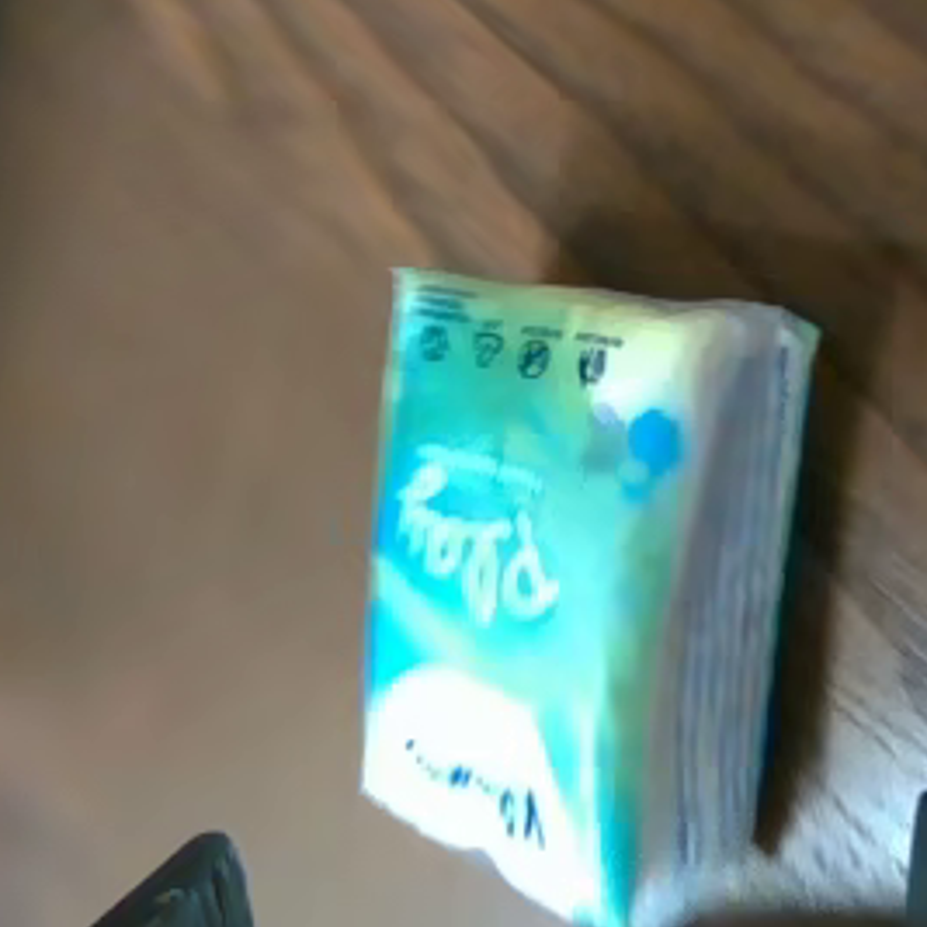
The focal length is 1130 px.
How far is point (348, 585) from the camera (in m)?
0.204
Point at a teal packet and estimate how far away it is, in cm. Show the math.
Position in the image: (595, 411)
Endpoints: (542, 903), (607, 292)
Size in the image = √((607 − 542)² + (903 − 292)²) = 614 px
Real size ≈ 7.2 cm
Distance from the camera = focal length × real size / size in the image = 1130 × 7.2 / 614 = 13.3 cm
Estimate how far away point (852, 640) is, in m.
0.139
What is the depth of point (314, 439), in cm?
20.7
